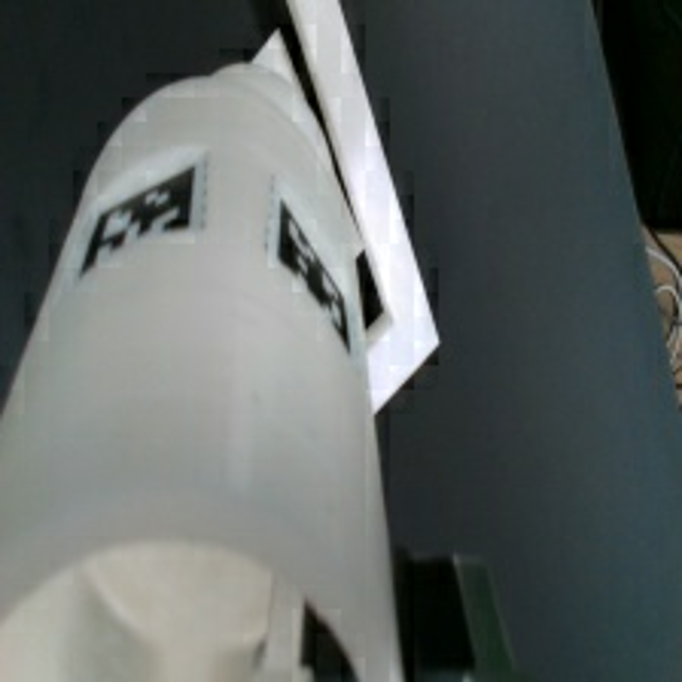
[request] From the camera, how far is the surface at (488, 379)?
[reply] 31.5 centimeters
[request] Give me the depth of the surface at (239, 31).
[reply] 27.5 centimeters
[request] please estimate depth for the surface at (83, 172)
[reply] 26.9 centimeters
